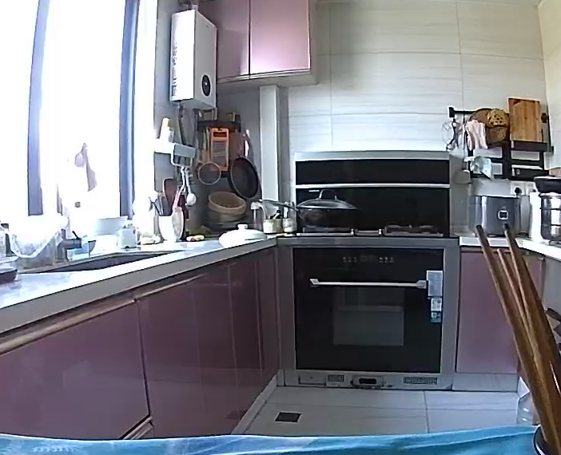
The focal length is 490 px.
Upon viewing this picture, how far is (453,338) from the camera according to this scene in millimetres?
2305

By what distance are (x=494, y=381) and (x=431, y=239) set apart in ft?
2.633

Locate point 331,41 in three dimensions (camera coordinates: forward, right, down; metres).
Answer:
(2.967, 0.296, -1.192)

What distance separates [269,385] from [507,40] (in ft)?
8.231

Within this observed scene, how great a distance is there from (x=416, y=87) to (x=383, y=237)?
1.092m

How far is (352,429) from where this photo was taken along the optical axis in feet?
6.453

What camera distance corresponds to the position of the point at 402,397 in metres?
2.298

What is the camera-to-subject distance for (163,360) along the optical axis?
1.283 meters

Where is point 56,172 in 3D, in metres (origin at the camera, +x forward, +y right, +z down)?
(1.896, -0.925, -0.261)

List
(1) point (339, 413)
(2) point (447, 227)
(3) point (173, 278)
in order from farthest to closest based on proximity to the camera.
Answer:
(2) point (447, 227)
(1) point (339, 413)
(3) point (173, 278)

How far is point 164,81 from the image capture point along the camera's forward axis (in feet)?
8.251

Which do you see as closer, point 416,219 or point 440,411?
point 440,411

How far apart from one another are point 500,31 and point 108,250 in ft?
8.470

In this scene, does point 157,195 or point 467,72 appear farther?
point 467,72

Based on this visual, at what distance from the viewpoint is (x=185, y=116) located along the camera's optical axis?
106.72 inches

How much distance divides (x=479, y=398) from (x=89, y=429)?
6.389 ft

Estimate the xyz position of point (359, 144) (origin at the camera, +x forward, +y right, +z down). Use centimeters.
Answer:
(295.1, 46.7, -51.7)

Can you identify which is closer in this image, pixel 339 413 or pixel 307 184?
pixel 339 413

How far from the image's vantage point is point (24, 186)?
1.686 m

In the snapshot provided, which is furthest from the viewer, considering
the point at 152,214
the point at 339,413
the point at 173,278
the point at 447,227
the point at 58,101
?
the point at 447,227

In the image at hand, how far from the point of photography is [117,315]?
107.7 cm

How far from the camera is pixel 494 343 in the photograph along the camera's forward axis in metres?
2.269

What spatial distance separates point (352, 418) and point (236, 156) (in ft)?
5.566
